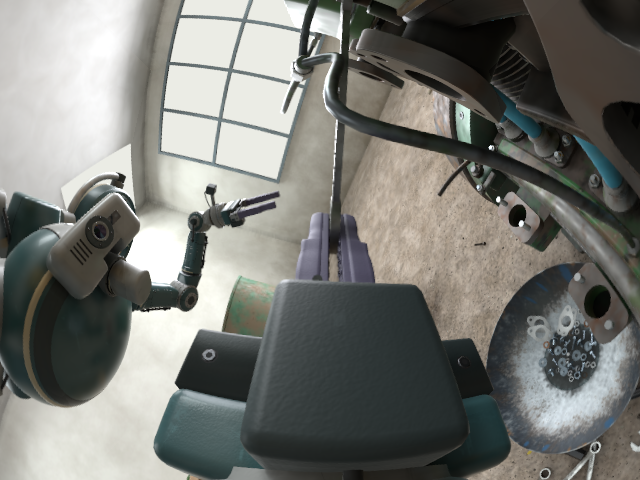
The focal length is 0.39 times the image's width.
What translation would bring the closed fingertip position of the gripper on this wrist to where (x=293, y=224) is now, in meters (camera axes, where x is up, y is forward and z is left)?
(0.204, 3.269, 0.375)

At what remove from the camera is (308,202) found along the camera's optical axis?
3.219 meters

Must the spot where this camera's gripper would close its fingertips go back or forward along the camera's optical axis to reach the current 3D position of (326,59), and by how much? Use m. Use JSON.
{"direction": "back", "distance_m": 0.060}

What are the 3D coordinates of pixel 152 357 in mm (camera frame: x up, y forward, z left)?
(-1069, 1743, 1523)

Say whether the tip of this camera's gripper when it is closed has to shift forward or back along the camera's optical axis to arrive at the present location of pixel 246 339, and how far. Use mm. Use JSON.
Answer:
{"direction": "back", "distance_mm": 107}

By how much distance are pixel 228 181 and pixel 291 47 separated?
1.828 metres

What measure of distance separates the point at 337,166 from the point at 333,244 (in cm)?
4.3

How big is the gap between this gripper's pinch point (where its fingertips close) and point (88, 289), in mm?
266

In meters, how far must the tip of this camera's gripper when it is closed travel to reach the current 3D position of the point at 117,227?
0.269

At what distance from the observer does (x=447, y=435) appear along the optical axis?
22 mm

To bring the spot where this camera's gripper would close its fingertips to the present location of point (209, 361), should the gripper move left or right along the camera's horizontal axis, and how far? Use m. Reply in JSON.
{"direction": "left", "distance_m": 0.036}

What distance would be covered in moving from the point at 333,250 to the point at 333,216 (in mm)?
21

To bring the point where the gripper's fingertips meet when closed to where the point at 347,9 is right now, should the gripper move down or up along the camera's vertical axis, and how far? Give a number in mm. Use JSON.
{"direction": "up", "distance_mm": 114}

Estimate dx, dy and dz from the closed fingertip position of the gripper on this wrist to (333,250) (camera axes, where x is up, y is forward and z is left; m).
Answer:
(-0.016, -0.024, 0.001)

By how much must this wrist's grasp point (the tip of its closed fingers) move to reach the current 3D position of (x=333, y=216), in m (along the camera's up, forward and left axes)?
(0.002, -0.033, 0.001)

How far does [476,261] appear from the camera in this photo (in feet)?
2.525

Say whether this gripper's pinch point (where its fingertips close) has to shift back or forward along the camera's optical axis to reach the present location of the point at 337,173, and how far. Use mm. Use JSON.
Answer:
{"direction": "back", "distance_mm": 35}

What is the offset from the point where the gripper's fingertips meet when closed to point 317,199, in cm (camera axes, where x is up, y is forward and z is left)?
(51.0, 301.9, 4.1)

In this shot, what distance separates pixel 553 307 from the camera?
40.4 cm

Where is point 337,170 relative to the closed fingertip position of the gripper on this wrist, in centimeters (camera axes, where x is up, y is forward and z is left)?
(2.8, -3.6, -0.1)
